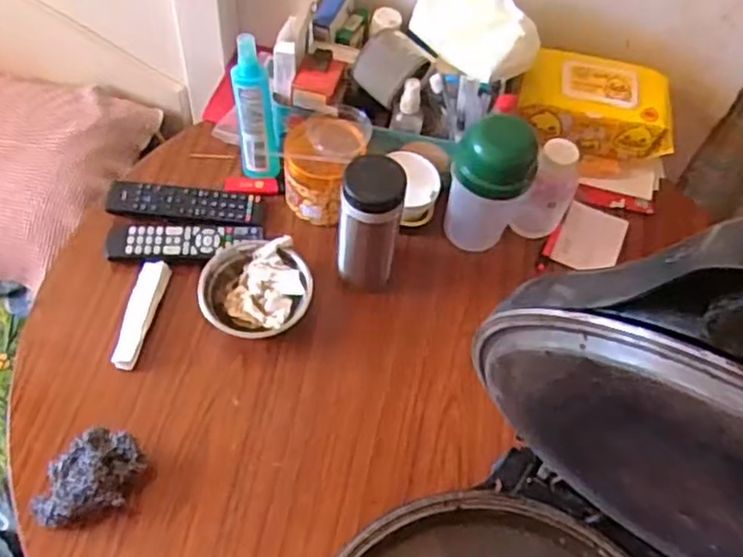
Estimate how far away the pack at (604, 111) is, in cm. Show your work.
Edge pixels: (517, 92), (674, 122)
Physical span ≈ 20.7 cm
Span in the image = √((674 − 517)² + (122 − 92)²) = 160 px
Focal length ≈ 680 px
Depth = focal length × physical span ÷ span in the image = 680 × 20.7 ÷ 160 = 88.0 cm
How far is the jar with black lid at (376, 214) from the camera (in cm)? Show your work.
Edge pixels: (378, 153), (359, 288)
Physical span ≈ 15.2 cm
Span in the image = √((378 − 359)² + (288 − 153)²) = 136 px
Depth = focal length × physical span ÷ span in the image = 680 × 15.2 ÷ 136 = 76.0 cm
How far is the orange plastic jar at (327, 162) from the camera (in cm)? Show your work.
Edge pixels: (327, 114), (327, 227)
Physical span ≈ 14.0 cm
Span in the image = 227 − 114 = 113 px
Depth = focal length × physical span ÷ span in the image = 680 × 14.0 ÷ 113 = 84.2 cm
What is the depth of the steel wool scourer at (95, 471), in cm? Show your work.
Edge pixels: (41, 525), (133, 435)
Physical span ≈ 12.7 cm
Span in the image = √((133 − 41)² + (525 − 435)²) = 129 px
Depth = focal length × physical span ÷ span in the image = 680 × 12.7 ÷ 129 = 66.9 cm
